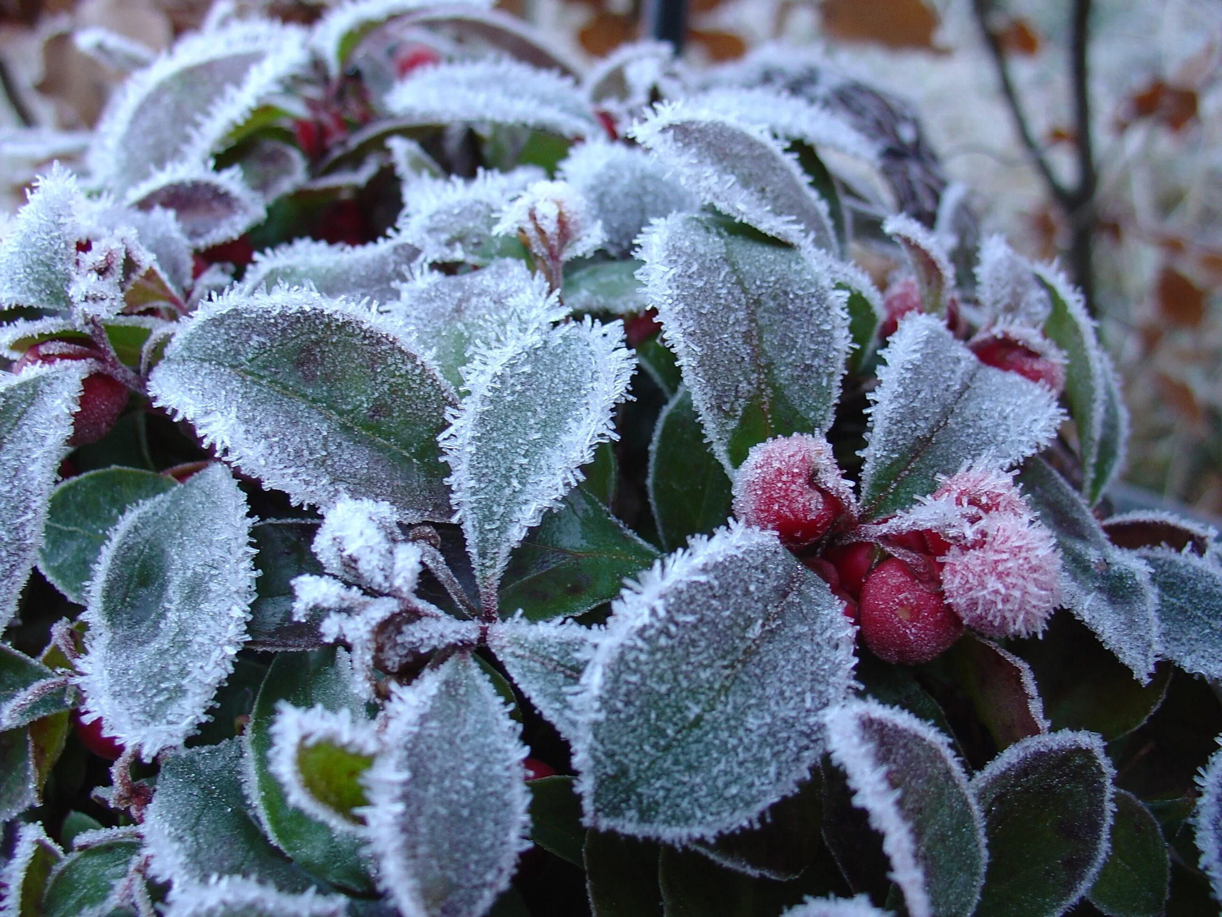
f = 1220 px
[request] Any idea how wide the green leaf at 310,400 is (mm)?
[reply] Approximately 18 millimeters.
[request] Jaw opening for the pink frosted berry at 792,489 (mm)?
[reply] roughly 10 millimeters
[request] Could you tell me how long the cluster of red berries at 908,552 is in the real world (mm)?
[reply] 31 millimeters, roughly.
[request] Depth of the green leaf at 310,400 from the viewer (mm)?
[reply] 111 millimeters from the camera.
